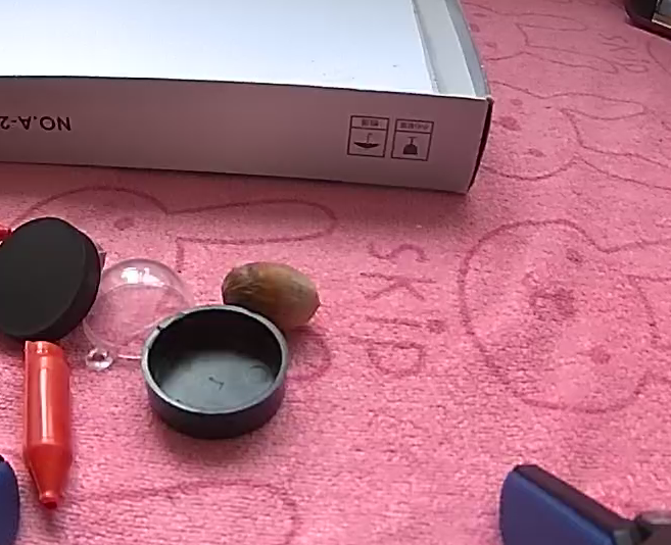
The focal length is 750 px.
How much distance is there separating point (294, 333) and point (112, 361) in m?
0.047

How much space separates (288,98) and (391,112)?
0.032m

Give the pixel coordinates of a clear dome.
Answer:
(143, 293)

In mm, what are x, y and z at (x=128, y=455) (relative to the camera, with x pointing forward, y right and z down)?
(162, -46, 41)

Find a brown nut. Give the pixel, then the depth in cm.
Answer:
(271, 293), 18.8 cm

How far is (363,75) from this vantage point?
31.2 centimetres

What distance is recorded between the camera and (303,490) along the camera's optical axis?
0.525 feet

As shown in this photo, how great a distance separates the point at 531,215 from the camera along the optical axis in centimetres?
24.8

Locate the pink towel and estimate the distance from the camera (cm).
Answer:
[631,354], 20.0 cm

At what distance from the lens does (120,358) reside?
0.183m

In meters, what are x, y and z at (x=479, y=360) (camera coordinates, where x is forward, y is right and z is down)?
(0.194, 0.037, 0.023)

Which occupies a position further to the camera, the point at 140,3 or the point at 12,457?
the point at 140,3

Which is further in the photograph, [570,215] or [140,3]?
[140,3]

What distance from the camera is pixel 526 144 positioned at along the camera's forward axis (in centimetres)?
28.4

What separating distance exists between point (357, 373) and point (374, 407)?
0.011 meters

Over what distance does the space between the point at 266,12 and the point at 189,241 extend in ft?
0.595

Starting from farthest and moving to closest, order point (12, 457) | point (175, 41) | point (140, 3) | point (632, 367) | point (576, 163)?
point (140, 3), point (175, 41), point (576, 163), point (632, 367), point (12, 457)

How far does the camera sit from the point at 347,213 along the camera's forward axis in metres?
0.239

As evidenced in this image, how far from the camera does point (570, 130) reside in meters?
0.297

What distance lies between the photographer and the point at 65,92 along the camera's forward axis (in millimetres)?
225
